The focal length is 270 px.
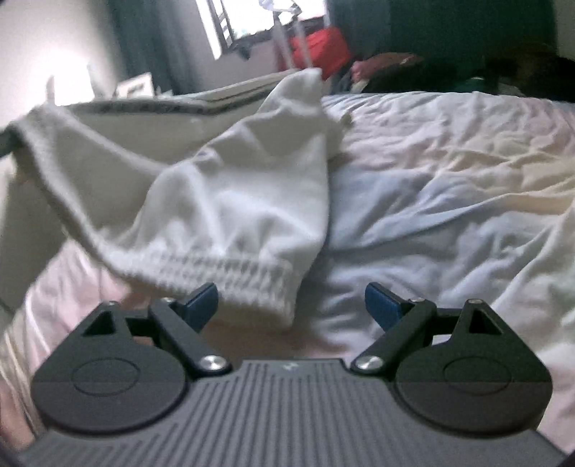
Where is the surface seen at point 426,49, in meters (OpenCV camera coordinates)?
(0.806, -1.078, 1.208)

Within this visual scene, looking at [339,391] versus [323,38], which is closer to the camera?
[339,391]

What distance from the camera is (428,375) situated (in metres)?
0.048

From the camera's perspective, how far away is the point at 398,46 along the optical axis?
1242mm

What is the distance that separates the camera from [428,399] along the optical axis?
0.135 feet

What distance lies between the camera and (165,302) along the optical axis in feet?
0.294

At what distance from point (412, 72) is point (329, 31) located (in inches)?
21.44

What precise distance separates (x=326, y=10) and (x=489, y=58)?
3.573 ft

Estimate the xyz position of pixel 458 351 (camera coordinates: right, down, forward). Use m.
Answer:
(0.042, 0.032, 0.053)

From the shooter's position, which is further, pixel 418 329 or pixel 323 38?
pixel 323 38

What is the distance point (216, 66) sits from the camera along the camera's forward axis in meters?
1.708

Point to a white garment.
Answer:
(237, 187)

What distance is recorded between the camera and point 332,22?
4.009 feet

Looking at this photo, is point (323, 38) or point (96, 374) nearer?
point (96, 374)

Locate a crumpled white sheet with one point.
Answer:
[449,172]

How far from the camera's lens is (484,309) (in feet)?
0.236

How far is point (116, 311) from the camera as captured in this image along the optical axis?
7.3cm

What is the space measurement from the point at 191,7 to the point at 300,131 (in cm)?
211.4

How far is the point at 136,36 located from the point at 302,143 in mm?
2360
